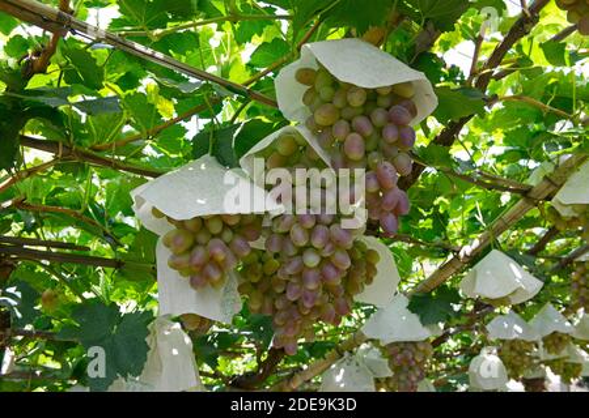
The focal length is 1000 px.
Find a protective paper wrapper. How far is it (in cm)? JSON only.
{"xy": [190, 204], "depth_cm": 121.1}
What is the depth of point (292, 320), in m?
1.271
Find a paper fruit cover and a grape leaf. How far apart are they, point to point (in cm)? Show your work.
Paper fruit cover: pixel (351, 72), depth ≈ 119.2 cm
Grape leaf: pixel (110, 338), depth ≈ 161.5 cm
Difference across the image ≈ 52.0 cm
Depth difference = 161.5 - 119.2 = 42.3 cm
Straight-line distance = √(difference across the image² + depth difference²) = √(52.0² + 42.3²) = 67.0 cm
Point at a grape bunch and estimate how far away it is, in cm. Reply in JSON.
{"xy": [365, 136], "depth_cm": 120.7}
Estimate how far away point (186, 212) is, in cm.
119.8
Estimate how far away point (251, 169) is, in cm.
125.6
